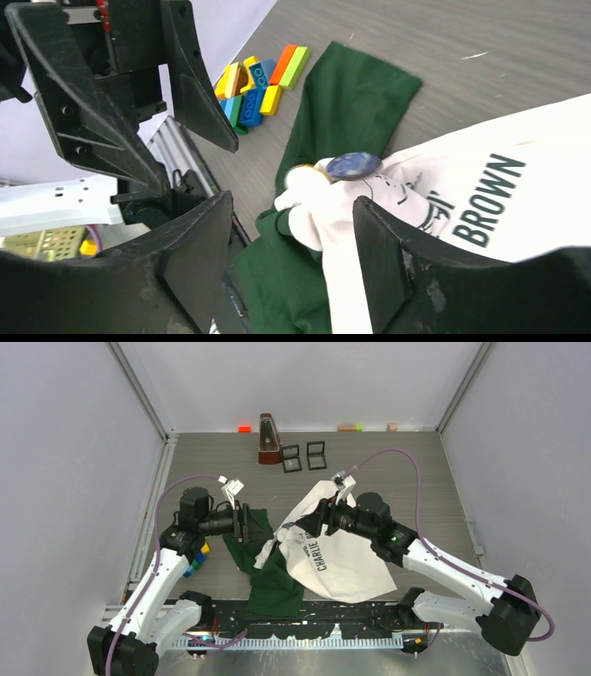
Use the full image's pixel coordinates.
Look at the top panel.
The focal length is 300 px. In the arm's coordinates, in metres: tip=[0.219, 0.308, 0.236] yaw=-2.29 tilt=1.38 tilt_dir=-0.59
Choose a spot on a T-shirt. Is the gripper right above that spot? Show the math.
T-shirt: at (559, 139)
Where the gripper would land: (412, 262)
Error right in the picture ≈ 0.147 m
Error up in the picture ≈ 0.093 m
Picture right, in the arm's axes = (cos(yaw), sin(yaw)) = (cos(-2.29), sin(-2.29)) = (-0.659, -0.752)
Picture up, in the arm's axes = (-sin(yaw), cos(yaw)) = (0.752, -0.659)
Move = error right * picture right + error up * picture up = 0.147 * (-0.659, -0.752) + 0.093 * (0.752, -0.659) = (-0.027, -0.172) m
Goal = tip + move = (0.219, 0.308) + (-0.027, -0.172) = (0.192, 0.136) m
Distance to move = sqrt((-0.027)^2 + (-0.172)^2) = 0.174 m
Lined up (within 0.02 m)? 0.174 >= 0.02, so no
